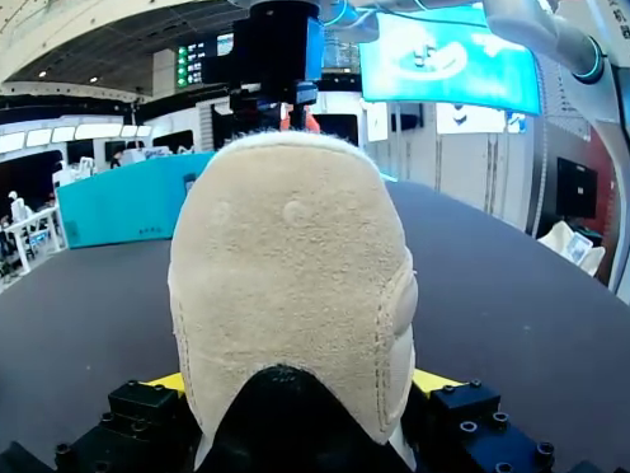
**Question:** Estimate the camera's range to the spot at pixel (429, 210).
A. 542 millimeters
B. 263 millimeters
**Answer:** A. 542 millimeters

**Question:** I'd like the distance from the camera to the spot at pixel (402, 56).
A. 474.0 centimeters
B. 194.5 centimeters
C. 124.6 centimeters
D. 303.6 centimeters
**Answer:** C. 124.6 centimeters

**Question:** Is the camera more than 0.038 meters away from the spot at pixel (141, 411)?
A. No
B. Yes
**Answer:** B. Yes

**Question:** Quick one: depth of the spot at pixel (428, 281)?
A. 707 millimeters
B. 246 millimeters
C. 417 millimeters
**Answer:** B. 246 millimeters

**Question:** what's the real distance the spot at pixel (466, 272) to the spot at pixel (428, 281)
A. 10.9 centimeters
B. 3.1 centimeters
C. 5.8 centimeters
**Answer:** C. 5.8 centimeters

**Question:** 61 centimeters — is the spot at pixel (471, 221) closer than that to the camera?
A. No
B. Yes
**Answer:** B. Yes

